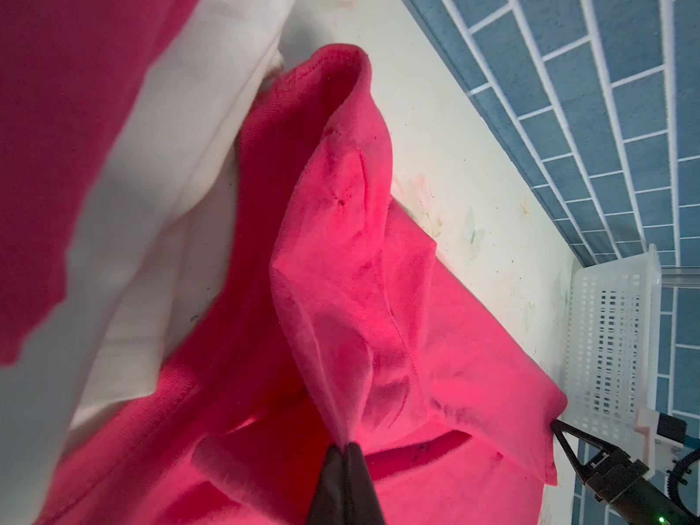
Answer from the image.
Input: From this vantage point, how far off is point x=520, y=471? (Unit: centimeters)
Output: 37.8 centimeters
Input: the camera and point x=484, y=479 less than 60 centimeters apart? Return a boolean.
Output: true
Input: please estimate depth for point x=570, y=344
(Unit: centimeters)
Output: 54.7 centimeters
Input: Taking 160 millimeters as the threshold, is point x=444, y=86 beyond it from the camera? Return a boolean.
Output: true
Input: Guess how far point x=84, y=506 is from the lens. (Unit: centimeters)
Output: 10.0 centimeters
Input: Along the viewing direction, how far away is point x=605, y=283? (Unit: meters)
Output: 0.525 meters
